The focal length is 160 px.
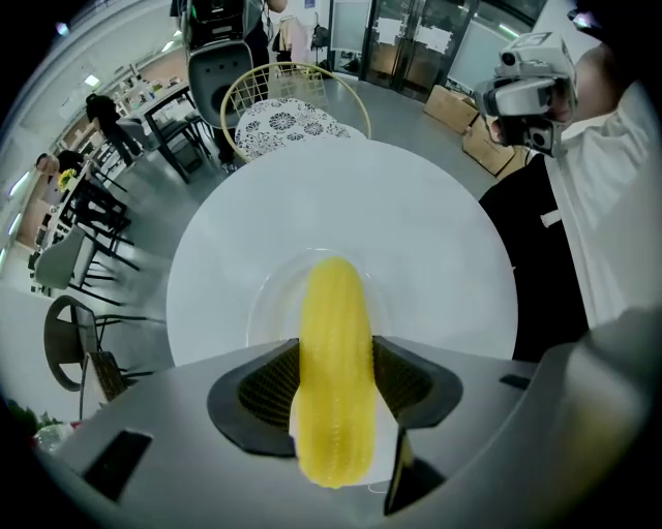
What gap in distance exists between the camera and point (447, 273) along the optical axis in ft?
0.536

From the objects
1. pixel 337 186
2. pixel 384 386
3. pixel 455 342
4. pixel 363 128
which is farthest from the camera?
pixel 363 128

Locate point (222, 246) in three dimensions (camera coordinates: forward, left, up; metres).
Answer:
(0.161, 0.129, 0.019)

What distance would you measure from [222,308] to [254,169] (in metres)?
0.198

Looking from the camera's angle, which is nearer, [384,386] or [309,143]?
[384,386]

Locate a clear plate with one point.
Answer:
[263,301]

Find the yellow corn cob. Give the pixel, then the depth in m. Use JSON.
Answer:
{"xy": [334, 351], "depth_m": 0.099}

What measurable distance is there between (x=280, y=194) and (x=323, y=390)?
210 millimetres

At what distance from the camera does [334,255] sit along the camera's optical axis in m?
0.163

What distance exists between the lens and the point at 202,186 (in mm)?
1046

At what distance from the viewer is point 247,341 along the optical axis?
5.16 inches

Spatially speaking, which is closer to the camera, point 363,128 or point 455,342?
point 455,342

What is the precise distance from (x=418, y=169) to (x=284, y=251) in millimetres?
249

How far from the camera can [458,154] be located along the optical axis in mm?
1575

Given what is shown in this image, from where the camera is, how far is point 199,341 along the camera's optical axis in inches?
4.95

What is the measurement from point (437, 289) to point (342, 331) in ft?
0.403

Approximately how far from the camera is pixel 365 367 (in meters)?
0.098

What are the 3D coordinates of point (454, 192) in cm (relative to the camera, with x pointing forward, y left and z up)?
(21.0, -20.3, 11.8)

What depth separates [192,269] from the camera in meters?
0.149
